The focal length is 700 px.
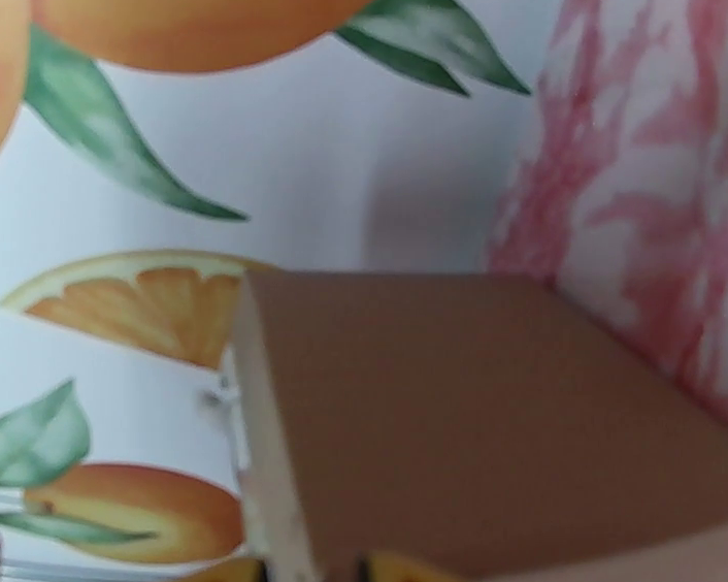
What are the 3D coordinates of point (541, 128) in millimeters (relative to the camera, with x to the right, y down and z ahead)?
(106, -94, 388)

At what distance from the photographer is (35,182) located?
0.419m

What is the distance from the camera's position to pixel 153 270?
0.489 metres

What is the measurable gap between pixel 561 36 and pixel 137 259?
0.325m

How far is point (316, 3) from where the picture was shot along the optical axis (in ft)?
1.198

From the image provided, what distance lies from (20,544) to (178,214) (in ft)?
2.023

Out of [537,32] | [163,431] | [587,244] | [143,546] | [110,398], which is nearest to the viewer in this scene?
[587,244]

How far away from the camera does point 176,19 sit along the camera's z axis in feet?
1.177

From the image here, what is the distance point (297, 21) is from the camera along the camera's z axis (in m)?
0.372

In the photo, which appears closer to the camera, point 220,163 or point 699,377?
point 699,377

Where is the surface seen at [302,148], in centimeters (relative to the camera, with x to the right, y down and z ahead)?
(-3.9, -9.1, 43.4)

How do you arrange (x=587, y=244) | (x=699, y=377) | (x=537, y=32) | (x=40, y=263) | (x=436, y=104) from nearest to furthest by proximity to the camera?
(x=699, y=377) < (x=587, y=244) < (x=537, y=32) < (x=436, y=104) < (x=40, y=263)

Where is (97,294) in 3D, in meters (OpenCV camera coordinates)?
(-0.203, 0.004, 0.499)

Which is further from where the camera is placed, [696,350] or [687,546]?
[696,350]

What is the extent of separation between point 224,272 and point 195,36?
0.615 ft

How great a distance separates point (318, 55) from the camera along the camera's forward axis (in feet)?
1.276

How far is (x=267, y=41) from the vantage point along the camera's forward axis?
0.378 metres

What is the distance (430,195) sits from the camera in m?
0.474

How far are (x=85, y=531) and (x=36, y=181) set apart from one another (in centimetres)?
53.5

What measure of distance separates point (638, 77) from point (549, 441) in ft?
0.587

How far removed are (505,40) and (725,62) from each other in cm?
18.9

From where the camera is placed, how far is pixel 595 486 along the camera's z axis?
0.621ft

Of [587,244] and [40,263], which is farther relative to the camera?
[40,263]
